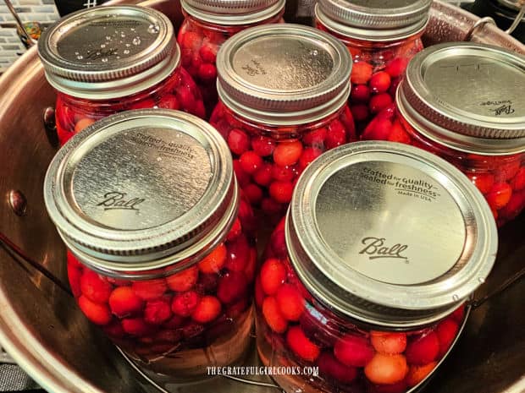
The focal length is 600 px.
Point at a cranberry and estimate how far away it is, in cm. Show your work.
Position in the image: (386, 368)
Endpoints: (365, 371), (407, 366)
Size in pixels = √((407 - 365)² + (371 - 366)²) = 42 px
Physical size ≈ 1.5 cm
Distance from the camera = focal length × physical size / size in pixels = 600 × 1.5 / 42 = 21.4 cm
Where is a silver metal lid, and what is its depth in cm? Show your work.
Position in the image: (389, 234)
Endpoints: (291, 205), (493, 263)
Size in pixels = √((493 - 291)² + (263 - 205)²) = 210 px
Physical size ≈ 7.4 cm
Distance from the camera = focal length × physical size / size in pixels = 600 × 7.4 / 210 = 21.1 cm
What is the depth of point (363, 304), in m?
0.20
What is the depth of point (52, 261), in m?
0.30
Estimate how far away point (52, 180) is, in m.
0.22
